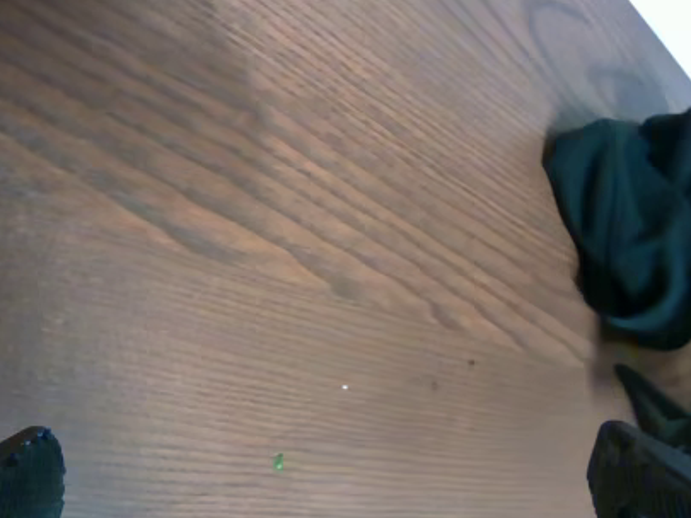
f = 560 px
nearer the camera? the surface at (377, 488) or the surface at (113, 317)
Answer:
surface at (113, 317)
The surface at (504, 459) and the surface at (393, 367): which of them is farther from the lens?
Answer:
surface at (504, 459)
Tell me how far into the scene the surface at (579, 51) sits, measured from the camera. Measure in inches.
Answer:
18.5
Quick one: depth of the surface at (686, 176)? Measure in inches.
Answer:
18.5
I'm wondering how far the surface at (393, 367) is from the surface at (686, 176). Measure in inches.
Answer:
12.7
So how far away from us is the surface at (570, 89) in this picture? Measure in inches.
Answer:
18.0
